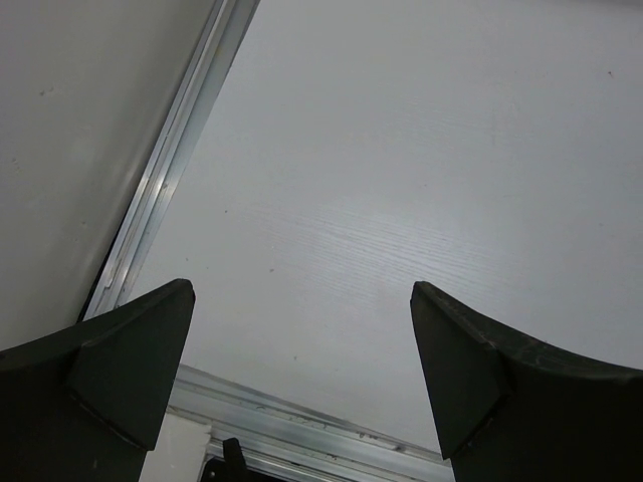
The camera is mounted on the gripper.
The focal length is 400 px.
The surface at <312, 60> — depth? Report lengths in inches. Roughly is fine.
22 in
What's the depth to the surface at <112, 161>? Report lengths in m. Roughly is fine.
0.50 m
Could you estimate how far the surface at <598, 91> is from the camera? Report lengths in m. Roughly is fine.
0.52 m
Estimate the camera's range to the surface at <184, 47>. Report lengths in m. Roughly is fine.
0.59 m
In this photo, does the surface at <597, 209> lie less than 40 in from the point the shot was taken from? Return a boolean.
true
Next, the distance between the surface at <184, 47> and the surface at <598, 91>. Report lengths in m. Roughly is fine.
0.59 m
